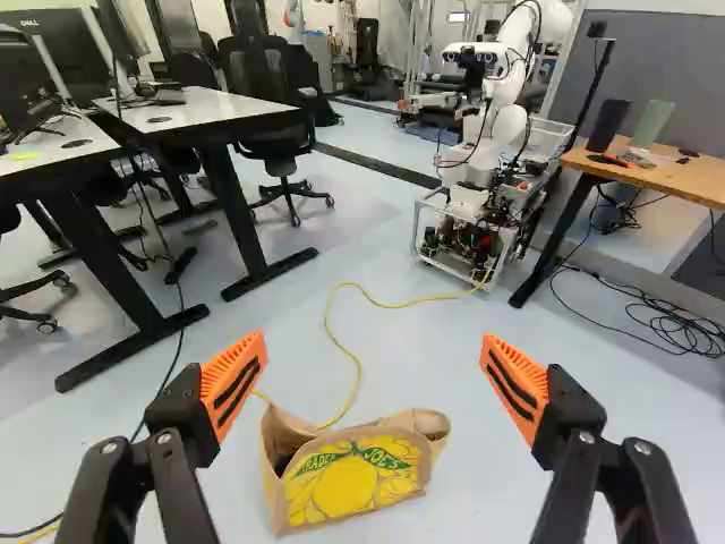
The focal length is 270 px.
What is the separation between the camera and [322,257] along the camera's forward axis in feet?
5.51

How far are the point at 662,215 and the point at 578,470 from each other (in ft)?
5.77

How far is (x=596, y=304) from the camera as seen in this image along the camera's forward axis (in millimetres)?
1361

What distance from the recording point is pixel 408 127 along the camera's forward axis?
13.674ft

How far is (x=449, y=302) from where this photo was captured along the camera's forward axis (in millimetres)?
1384

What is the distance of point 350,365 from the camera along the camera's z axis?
1.12 meters

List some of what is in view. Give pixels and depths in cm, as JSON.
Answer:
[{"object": "floor", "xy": [419, 367], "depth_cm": 110.9}, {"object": "yellow bag", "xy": [346, 484], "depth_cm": 71.0}]

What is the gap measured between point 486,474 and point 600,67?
1473mm

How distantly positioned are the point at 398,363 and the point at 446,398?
22.7cm

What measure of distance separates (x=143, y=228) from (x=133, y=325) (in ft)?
3.40

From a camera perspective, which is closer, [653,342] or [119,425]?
[119,425]

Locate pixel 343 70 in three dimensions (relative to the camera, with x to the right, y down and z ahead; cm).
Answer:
(-72.0, -515.8, 648.2)

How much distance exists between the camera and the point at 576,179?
1348 mm

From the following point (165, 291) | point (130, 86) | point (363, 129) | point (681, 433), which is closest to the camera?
point (681, 433)

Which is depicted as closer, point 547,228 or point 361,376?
point 361,376

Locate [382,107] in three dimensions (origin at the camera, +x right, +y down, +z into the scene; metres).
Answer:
(0.179, -3.637, 5.535)

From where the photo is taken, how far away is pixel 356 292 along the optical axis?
1443mm

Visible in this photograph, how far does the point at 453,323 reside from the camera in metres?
1.28
